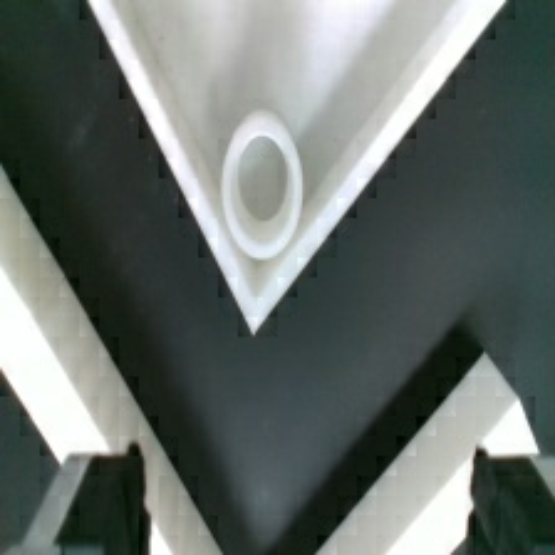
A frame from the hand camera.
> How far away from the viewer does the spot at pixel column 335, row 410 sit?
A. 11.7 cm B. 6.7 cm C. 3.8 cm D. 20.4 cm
D
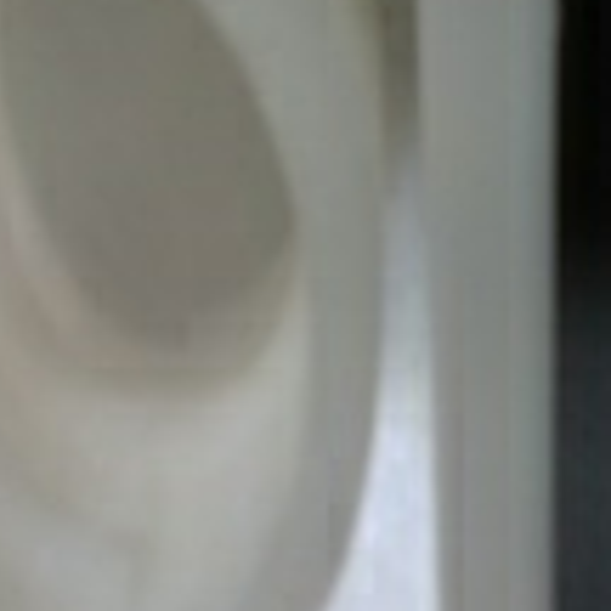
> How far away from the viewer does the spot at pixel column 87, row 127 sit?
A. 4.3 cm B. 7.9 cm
B
